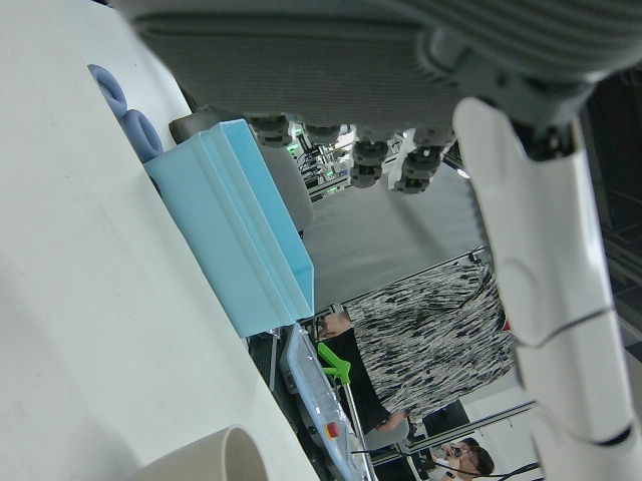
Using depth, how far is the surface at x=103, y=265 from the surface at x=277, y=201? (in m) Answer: 0.456 m
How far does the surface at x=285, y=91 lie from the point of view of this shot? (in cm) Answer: 9.9 cm
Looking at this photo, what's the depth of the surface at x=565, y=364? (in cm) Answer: 14.6 cm
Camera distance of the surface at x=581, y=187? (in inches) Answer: 4.7 in
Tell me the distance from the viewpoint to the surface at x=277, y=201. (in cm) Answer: 88.4 cm
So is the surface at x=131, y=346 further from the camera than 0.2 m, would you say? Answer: Yes
